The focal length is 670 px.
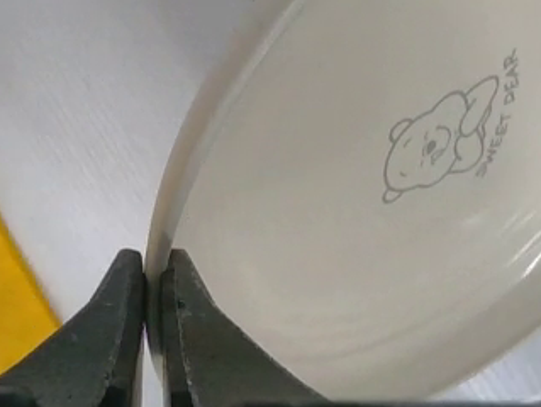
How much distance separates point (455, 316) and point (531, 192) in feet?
0.141

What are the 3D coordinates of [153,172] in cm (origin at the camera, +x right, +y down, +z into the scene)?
(-6.0, -1.6, 33.6)

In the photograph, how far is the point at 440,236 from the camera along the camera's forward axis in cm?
19.5

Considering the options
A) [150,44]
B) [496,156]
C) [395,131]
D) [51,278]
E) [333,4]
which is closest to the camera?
[333,4]

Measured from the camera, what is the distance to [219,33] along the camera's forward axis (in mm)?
322

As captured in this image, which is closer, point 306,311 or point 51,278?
point 306,311

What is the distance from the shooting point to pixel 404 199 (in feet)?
0.593

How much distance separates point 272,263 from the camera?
17.2cm

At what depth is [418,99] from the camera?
0.530 feet

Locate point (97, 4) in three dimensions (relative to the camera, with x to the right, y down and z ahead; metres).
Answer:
(-0.082, -0.095, 0.305)

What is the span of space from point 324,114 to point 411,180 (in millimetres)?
38

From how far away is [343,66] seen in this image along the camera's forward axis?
14.6 cm

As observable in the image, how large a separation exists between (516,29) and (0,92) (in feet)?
0.782

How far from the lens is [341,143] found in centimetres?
15.9

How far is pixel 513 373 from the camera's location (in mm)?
420

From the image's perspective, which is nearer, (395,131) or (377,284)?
(395,131)

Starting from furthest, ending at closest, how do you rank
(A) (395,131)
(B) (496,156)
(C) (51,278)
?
(C) (51,278) → (B) (496,156) → (A) (395,131)

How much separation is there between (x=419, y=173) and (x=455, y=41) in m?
0.036

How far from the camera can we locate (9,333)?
346 millimetres

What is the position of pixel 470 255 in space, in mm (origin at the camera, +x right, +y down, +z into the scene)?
(57, 15, 204)

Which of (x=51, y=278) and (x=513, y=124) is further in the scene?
(x=51, y=278)

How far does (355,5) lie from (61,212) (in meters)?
0.235
